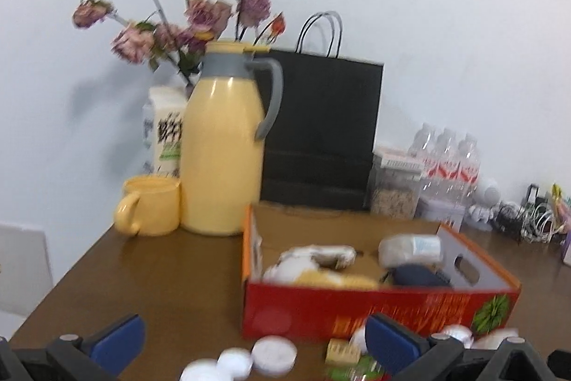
### If your backpack had only a little room left, which would be easier to squeeze in: the white lid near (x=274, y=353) or the yellow jug? Format: JSON
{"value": "the white lid"}

### If the yellow jug were set centered on the white lid, would some of the white lid still show around it when seen from above? Format: JSON
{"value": "no"}

### Would the yellow jug need a longer hook than the white lid to pull it in to the camera? Format: JSON
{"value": "yes"}

